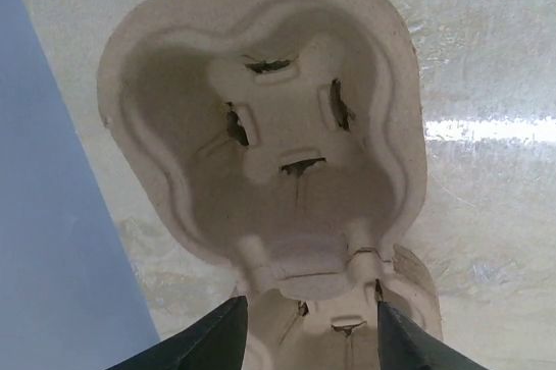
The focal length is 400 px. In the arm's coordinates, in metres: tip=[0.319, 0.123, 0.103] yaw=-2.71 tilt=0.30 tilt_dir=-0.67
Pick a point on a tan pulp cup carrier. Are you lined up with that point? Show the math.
Tan pulp cup carrier: pixel (261, 109)
Where the gripper would land: (320, 267)
Error right in the image ≈ -0.031 m
Error up in the image ≈ 0.055 m
Image right, in the arm's axes = (cos(yaw), sin(yaw)) = (cos(-2.71), sin(-2.71)) = (-0.908, -0.418)
Image up, in the arm's axes = (-sin(yaw), cos(yaw)) = (0.418, -0.908)
Move = error right * image right + error up * image up = -0.031 * (-0.908, -0.418) + 0.055 * (0.418, -0.908) = (0.051, -0.037) m
Target = tip + move = (0.319, 0.123) + (0.051, -0.037) = (0.370, 0.086) m
Distance to move = sqrt(0.051^2 + (-0.037)^2) = 0.063 m
Lined up (within 0.02 m)? 0.063 >= 0.02, so no
